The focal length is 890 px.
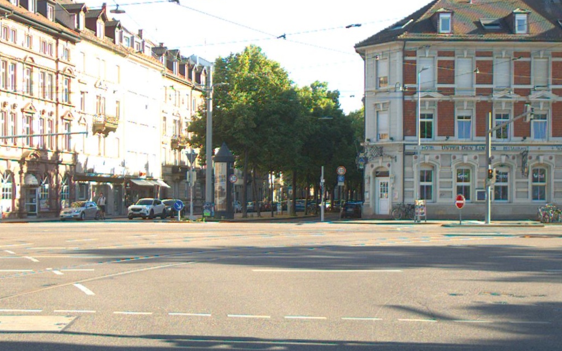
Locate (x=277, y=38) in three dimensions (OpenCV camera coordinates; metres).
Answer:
(-0.10, -3.51, 23.92)

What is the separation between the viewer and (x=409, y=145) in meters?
58.5

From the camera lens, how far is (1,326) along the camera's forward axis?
9.11 m

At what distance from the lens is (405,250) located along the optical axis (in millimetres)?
22619

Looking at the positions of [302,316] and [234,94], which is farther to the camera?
[234,94]

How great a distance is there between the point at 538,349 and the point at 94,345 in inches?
174

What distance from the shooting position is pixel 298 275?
622 inches

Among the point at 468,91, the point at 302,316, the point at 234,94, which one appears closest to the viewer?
the point at 302,316

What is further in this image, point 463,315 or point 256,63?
point 256,63

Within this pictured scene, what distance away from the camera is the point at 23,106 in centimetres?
6661

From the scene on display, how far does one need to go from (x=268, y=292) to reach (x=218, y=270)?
3.36 m

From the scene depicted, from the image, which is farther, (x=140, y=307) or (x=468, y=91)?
(x=468, y=91)

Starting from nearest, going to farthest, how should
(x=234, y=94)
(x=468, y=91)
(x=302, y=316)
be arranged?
(x=302, y=316) → (x=468, y=91) → (x=234, y=94)

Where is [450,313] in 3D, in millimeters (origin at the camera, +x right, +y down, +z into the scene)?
(2150, 1672, 11432)

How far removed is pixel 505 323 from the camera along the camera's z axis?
10.7 meters

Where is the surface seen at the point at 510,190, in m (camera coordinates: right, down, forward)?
(15.00, 0.91, 59.49)

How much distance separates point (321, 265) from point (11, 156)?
51171 millimetres

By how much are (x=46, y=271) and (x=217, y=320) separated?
22.5 feet

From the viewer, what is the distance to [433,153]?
58.8 m

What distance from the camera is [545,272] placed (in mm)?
17292

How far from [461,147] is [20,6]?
119ft

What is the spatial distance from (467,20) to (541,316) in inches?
2038

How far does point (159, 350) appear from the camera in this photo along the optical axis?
8.23m
